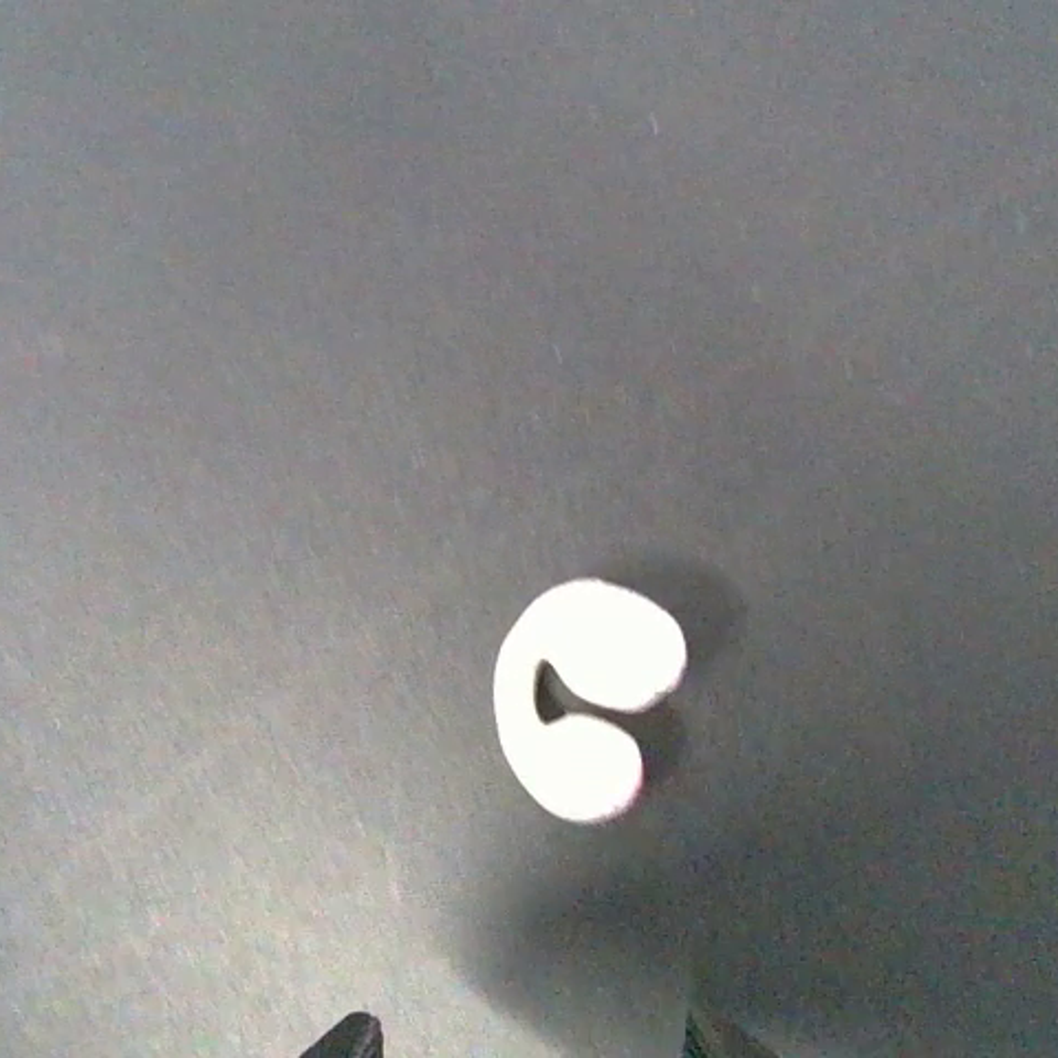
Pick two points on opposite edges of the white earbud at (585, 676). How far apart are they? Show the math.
True size: about 3.0 cm
Opposite edges: (539, 803), (618, 588)
Apparent size = sqrt((618 - 539)^2 + (803 - 588)^2) = 229 px
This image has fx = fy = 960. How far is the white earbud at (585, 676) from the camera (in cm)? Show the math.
Distance = focal length * true size / apparent size = 960 * 3.0 / 229 = 12.6 cm
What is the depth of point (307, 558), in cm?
14.3
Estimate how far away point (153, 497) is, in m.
0.152
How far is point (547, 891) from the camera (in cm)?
12.4
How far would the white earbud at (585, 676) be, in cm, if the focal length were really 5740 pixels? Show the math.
Distance = focal length * true size / apparent size = 5740 * 3.0 / 229 = 75.2 cm
